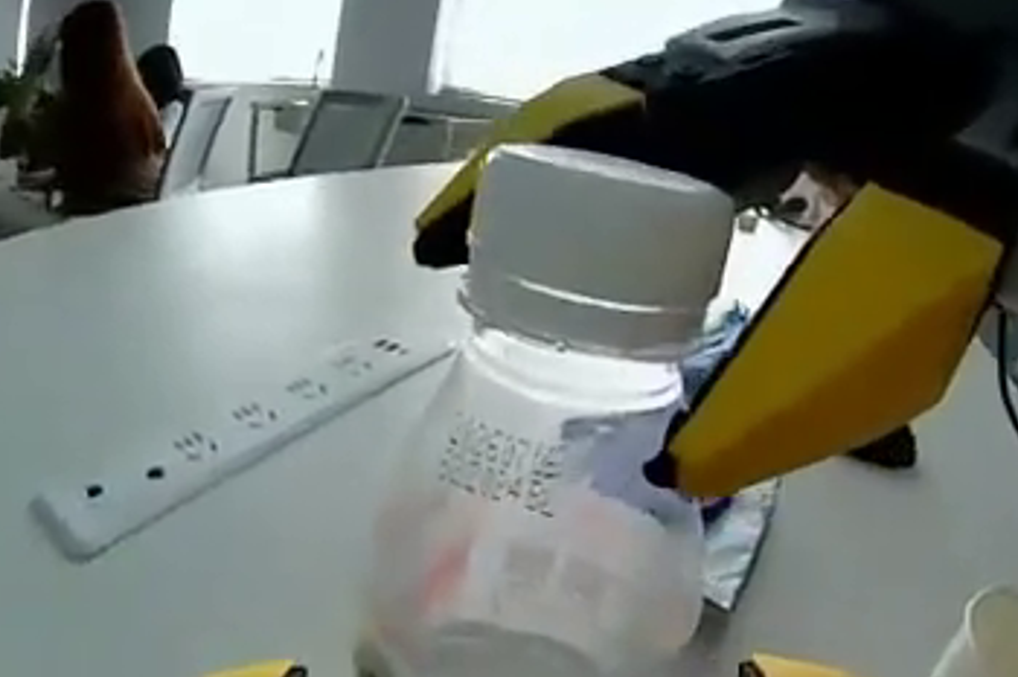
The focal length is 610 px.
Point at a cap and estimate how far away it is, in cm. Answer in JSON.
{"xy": [600, 245], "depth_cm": 6.5}
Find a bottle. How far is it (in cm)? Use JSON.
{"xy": [522, 550], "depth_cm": 7.4}
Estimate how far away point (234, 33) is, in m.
3.024
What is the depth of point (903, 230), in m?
0.064
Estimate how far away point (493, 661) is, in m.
0.078
